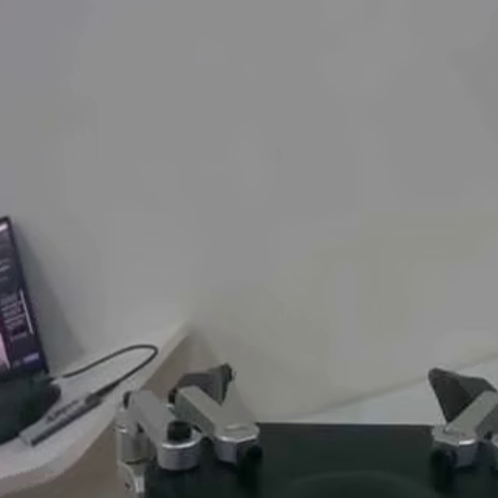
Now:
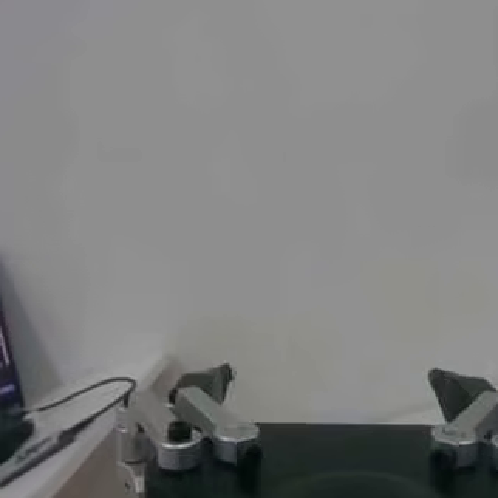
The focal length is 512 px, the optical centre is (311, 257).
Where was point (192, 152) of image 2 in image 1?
[208, 122]
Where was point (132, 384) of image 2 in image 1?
[154, 351]
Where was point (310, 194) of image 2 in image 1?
[326, 163]
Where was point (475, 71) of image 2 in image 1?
[493, 36]
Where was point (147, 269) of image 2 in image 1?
[165, 240]
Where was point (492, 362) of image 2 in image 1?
out of view
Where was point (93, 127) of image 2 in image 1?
[110, 99]
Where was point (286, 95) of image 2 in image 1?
[302, 63]
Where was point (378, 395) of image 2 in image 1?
[394, 362]
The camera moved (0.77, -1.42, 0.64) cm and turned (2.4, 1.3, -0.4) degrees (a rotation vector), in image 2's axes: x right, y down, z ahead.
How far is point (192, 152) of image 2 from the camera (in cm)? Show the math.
In image 1: (208, 122)
Lens distortion: small
With the camera's turn undone = (208, 122) rotated by (-2.4, -1.3, 0.4) degrees = (198, 143)
Disparity in y = 143 - 152 = -9 px, too small to triangulate
Depth by eye ≈ 76.2 cm
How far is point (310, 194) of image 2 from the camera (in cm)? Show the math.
In image 1: (326, 163)
Lens distortion: small
With the camera's turn undone = (326, 163) rotated by (-2.4, -1.3, 0.4) degrees = (315, 185)
Disparity in y = 185 - 194 = -9 px, too small to triangulate
Depth by eye ≈ 74.4 cm
